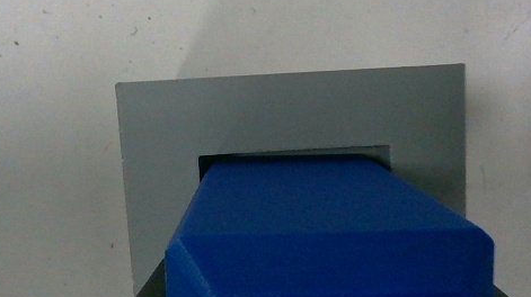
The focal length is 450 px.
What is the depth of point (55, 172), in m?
0.198
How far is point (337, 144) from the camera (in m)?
0.118
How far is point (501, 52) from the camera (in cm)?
19.4
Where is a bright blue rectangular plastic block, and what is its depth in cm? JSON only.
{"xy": [310, 266], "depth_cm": 6.0}
